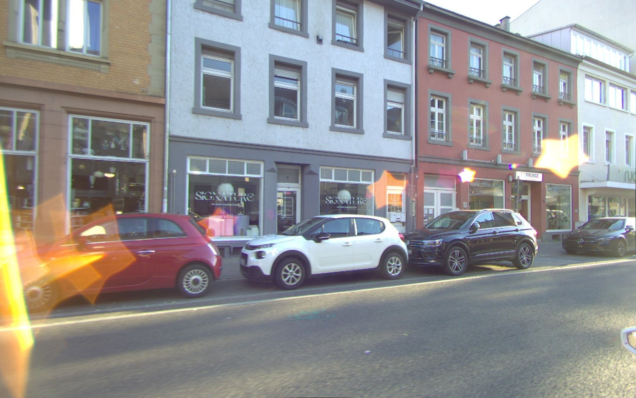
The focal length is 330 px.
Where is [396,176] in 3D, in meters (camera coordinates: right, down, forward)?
(3.31, -1.02, 14.16)

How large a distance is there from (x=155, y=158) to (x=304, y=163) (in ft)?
15.4

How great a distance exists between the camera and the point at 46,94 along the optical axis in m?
8.30

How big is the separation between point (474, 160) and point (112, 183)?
18.0 metres

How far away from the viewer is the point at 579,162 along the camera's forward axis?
62.2 ft

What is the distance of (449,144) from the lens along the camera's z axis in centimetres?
1451

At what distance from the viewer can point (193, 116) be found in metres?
9.87

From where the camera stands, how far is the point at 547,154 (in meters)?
17.7

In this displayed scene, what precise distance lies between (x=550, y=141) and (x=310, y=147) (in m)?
14.5

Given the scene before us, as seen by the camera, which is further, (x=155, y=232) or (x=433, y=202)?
(x=433, y=202)

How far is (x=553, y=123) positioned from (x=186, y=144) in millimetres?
18907

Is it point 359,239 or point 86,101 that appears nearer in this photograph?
point 359,239

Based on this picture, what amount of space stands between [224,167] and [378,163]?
5859 millimetres

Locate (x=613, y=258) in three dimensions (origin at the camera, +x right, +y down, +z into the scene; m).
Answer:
(9.56, 1.79, 10.63)

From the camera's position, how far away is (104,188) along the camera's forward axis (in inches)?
812

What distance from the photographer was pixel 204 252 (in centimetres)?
598

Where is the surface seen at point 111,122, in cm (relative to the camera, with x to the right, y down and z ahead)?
(-707, -255, 1105)

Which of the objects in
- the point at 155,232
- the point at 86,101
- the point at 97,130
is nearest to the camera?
the point at 155,232

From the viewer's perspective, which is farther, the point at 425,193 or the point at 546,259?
the point at 425,193

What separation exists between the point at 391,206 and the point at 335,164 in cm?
392

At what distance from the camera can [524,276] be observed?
772 cm

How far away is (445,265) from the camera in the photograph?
8082 millimetres

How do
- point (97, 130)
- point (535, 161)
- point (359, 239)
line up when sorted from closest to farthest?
point (359, 239), point (97, 130), point (535, 161)
